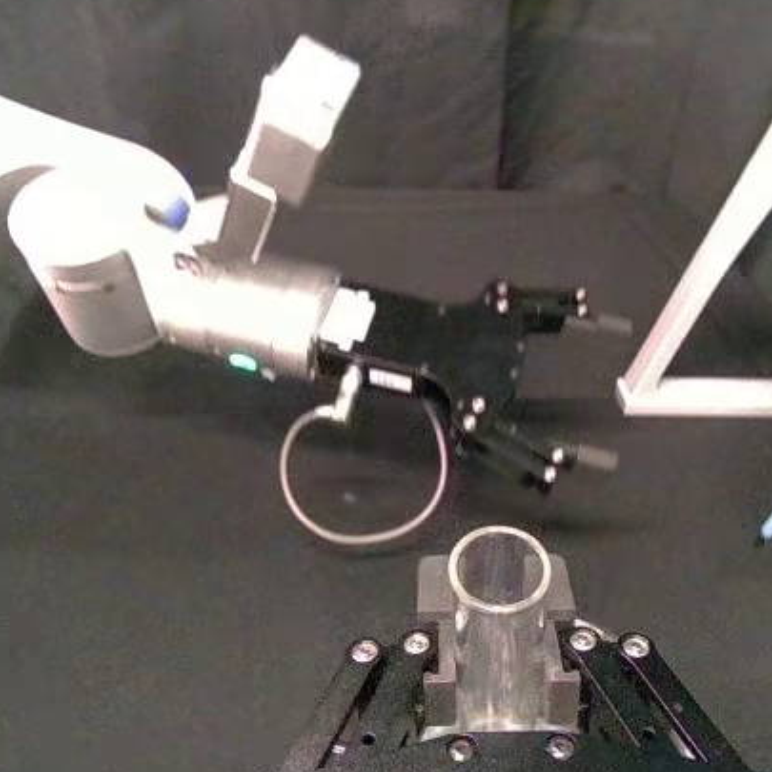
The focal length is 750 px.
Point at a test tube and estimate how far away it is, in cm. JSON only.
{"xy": [498, 565], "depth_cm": 15.0}
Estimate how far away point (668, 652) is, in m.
0.370
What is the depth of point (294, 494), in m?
0.429
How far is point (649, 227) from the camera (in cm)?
74.2
